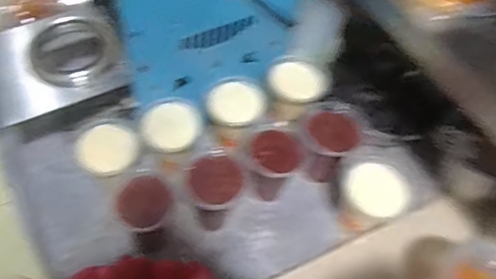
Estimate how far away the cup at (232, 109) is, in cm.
72.8
